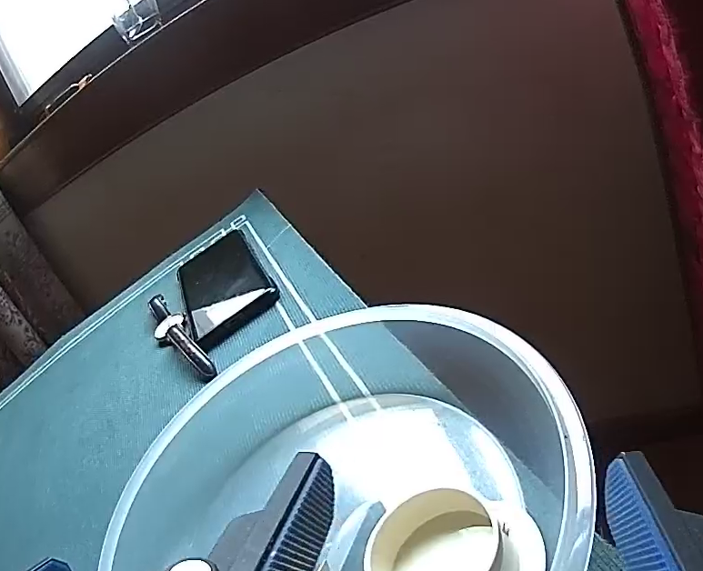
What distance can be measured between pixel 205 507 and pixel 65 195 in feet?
2.526

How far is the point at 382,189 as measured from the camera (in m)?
0.722

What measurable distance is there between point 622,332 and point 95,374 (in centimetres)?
69.2

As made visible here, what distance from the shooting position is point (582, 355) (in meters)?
0.797

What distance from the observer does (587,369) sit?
2.660 ft

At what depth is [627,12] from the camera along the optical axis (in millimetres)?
420

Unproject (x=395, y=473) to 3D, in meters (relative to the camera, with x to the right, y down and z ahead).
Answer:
(0.017, 0.082, 0.236)

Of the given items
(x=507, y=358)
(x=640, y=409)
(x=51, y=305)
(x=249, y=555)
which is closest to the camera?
(x=249, y=555)

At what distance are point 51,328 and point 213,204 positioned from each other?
0.456 metres

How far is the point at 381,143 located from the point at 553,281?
300mm

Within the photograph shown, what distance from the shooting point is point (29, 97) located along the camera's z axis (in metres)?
0.876

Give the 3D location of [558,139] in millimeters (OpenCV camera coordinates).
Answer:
(239, -177, 617)

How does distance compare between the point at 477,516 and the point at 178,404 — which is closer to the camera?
the point at 477,516

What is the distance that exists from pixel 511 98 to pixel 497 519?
54.8cm

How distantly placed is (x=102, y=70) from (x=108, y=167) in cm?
15.6

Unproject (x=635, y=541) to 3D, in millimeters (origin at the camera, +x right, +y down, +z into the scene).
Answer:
(51, 48, 86)

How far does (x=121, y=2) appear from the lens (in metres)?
0.715

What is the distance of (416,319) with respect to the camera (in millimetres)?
262

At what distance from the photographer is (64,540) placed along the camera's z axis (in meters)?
0.313

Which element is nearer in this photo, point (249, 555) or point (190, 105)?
point (249, 555)

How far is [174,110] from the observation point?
727 mm

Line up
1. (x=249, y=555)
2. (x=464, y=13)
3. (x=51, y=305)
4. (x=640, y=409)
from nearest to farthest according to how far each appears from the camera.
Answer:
(x=249, y=555)
(x=464, y=13)
(x=640, y=409)
(x=51, y=305)

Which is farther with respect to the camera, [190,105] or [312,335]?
[190,105]
